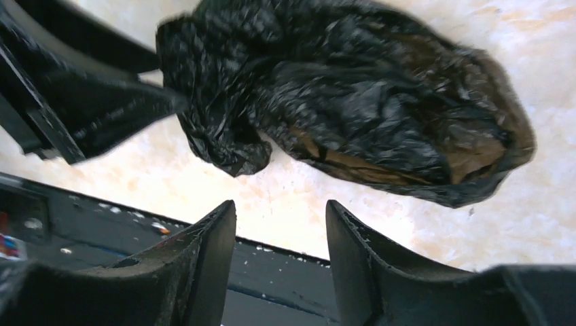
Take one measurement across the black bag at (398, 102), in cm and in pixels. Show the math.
Real size ~ 26.2 cm
Opposite edges: (161, 68), (528, 121)
Apparent size = sqrt((528 - 161)**2 + (121 - 68)**2) = 371 px
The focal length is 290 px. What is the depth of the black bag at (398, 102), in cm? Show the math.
Depth = focal length * real size / apparent size = 290 * 26.2 / 371 = 20.5 cm
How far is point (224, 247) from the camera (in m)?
0.116
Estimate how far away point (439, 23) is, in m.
0.233
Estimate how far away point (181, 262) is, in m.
0.073
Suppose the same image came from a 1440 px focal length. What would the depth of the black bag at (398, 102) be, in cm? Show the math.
Depth = focal length * real size / apparent size = 1440 * 26.2 / 371 = 101.7 cm
